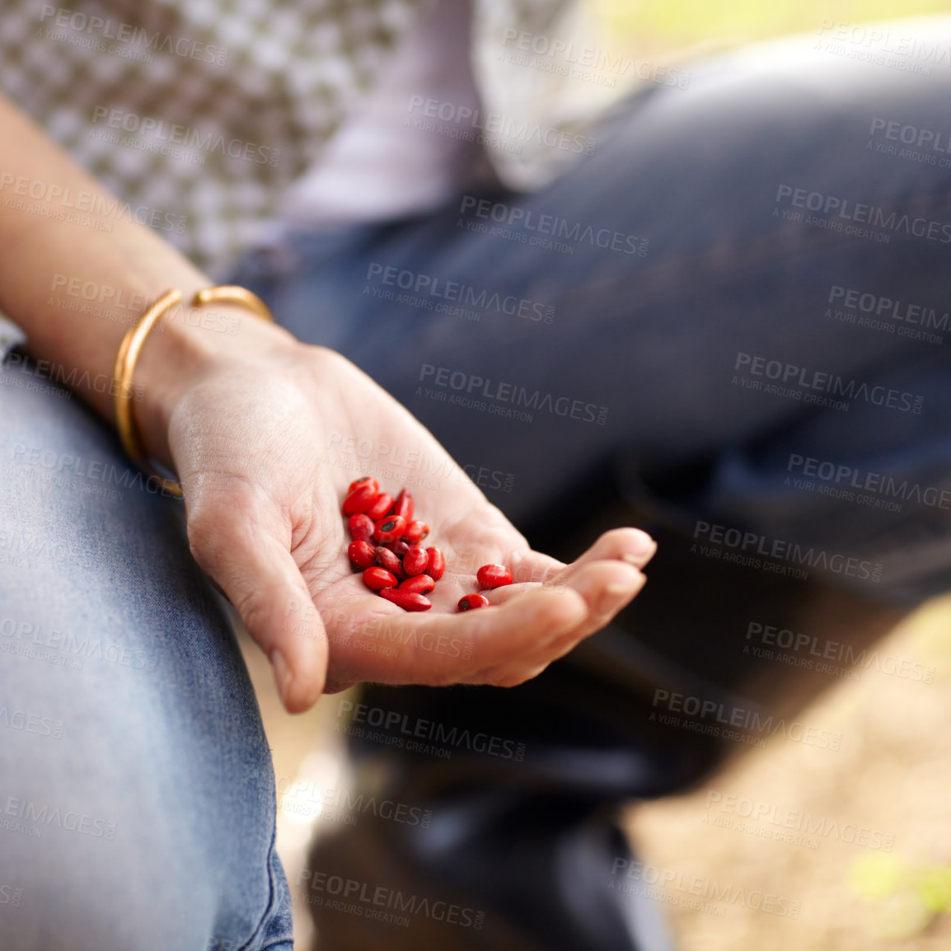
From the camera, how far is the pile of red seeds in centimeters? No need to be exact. The pile of red seeds has a depth from the camera of 38 centimetres.
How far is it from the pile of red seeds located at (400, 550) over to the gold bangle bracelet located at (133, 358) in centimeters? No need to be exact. Measured point to point, the pile of red seeds located at (400, 550) and the gold bangle bracelet located at (133, 358) are 11 centimetres apart.
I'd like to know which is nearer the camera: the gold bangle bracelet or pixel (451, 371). When the gold bangle bracelet and pixel (451, 371) are compared by distance to the camera, the closer is the gold bangle bracelet.
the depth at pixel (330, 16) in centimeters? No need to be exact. The z-distance from the camera to pixel (330, 16) is 49 centimetres.
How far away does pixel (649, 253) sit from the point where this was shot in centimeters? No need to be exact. Measured from the camera, pixel (649, 253) is 49 centimetres away.
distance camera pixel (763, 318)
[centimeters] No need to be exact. The image puts pixel (763, 318) at a depth of 48 centimetres.
